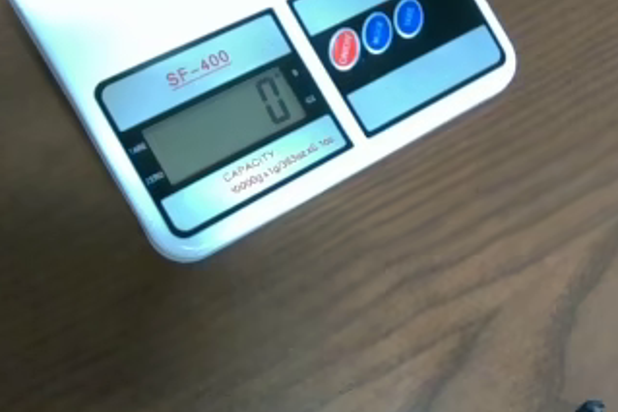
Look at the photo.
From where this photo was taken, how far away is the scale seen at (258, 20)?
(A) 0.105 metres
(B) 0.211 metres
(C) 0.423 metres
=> B
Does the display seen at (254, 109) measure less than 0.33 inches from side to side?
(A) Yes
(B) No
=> B
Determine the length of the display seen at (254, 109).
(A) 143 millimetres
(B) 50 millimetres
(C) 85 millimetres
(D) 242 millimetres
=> B
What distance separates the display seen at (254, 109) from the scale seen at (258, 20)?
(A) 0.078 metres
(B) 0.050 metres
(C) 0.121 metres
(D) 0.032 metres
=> D
